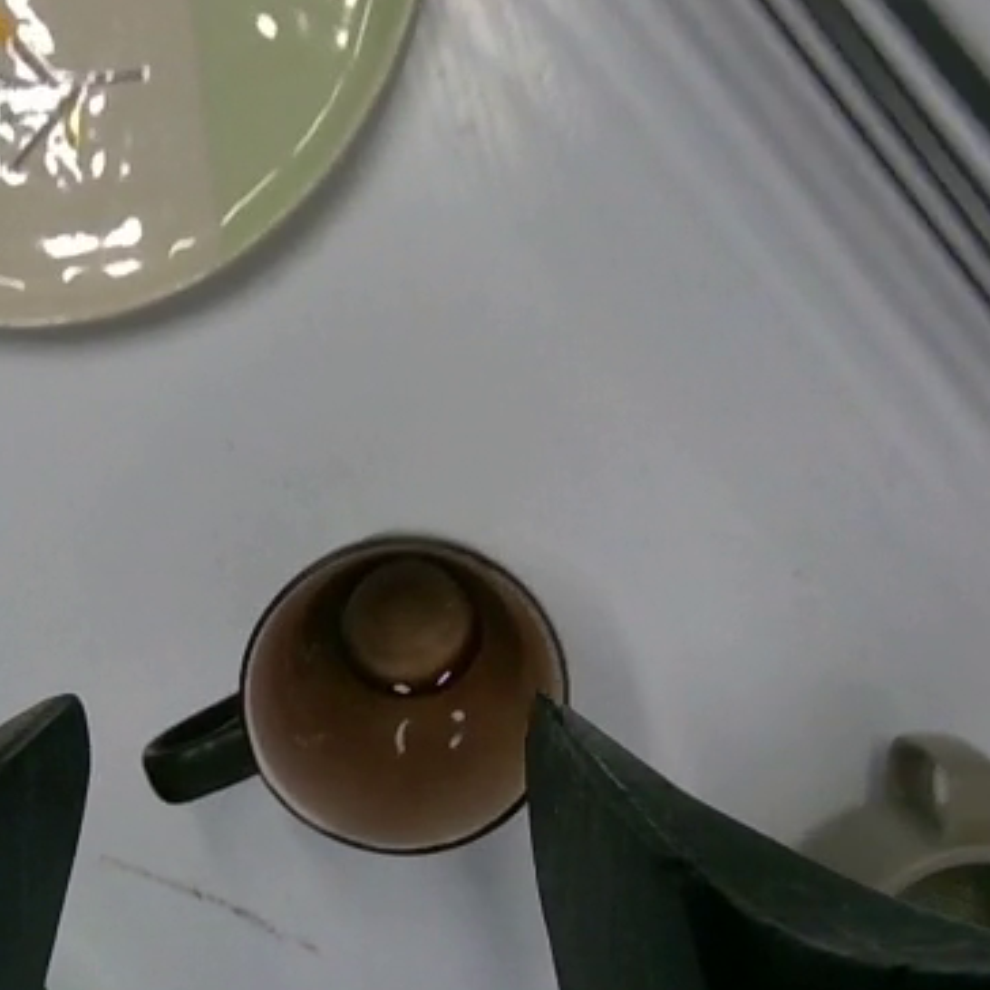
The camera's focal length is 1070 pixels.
The green-tinted plate located at (x=20, y=134) sits, compared with the brown mug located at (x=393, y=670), to the left in the photo.
In image terms, the vertical direction the green-tinted plate located at (x=20, y=134) must move to reach the brown mug is down.
